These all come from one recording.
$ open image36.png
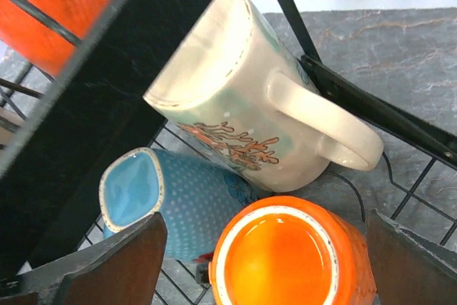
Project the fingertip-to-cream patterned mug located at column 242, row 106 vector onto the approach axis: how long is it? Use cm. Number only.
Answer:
6.0
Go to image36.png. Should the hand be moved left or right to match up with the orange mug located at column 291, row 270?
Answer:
right
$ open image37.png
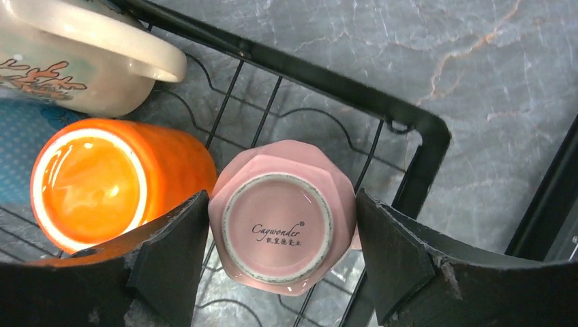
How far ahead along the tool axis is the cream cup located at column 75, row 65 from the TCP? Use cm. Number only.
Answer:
7.9
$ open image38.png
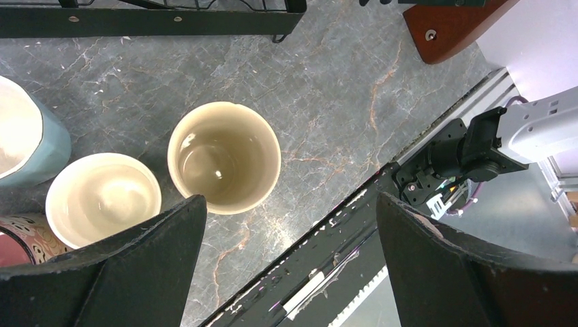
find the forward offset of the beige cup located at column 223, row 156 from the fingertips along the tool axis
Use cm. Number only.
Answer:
16.2
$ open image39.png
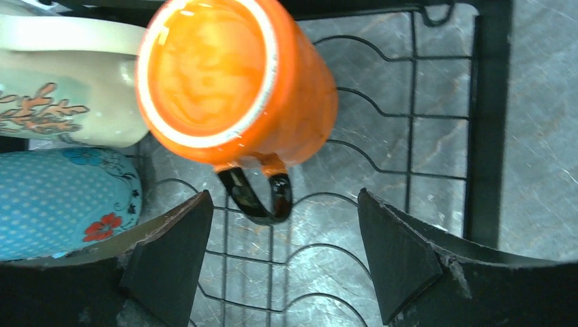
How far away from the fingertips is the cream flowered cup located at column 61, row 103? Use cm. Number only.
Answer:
14.8
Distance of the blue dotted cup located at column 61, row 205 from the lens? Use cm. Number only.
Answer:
18.9
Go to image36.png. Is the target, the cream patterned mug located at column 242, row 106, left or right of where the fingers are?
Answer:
left
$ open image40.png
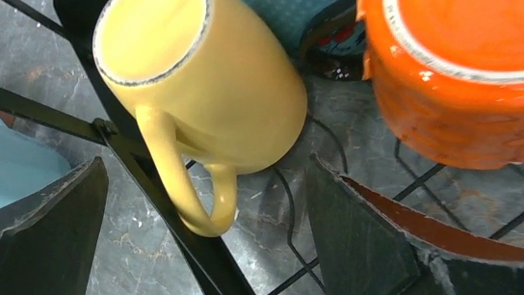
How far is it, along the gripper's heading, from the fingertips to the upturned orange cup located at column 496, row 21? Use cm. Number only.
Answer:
2.3
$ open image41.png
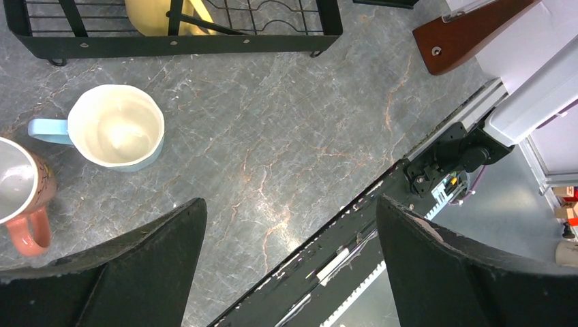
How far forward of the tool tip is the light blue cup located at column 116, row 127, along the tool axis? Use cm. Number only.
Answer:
19.2
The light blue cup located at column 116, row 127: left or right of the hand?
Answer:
left
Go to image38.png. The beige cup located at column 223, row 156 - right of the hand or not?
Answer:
no
